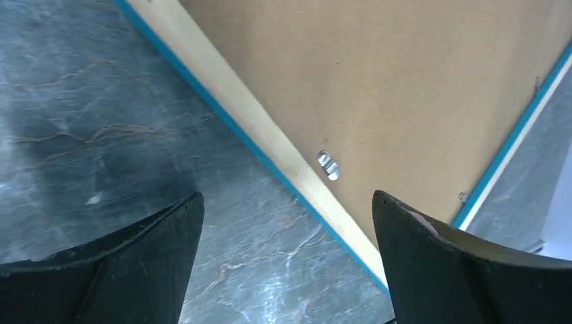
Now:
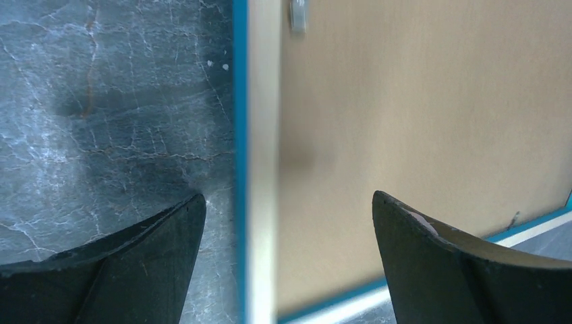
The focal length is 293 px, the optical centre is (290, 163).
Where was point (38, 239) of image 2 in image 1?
out of view
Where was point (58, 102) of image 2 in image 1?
out of view
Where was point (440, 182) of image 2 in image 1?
[416, 88]
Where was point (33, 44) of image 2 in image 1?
out of view
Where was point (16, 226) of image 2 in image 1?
out of view
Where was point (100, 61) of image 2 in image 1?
out of view
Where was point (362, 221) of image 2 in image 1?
[340, 120]
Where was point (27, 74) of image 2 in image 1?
out of view
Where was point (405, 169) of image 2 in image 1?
[379, 64]
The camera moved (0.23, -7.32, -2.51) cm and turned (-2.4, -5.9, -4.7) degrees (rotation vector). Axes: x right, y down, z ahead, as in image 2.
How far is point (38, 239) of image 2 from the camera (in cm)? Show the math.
In image 1: out of view, so can't triangulate
Estimated depth ≈ 12.4 cm
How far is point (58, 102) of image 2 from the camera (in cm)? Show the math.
In image 1: out of view, so can't triangulate
Estimated depth ≈ 11.2 cm
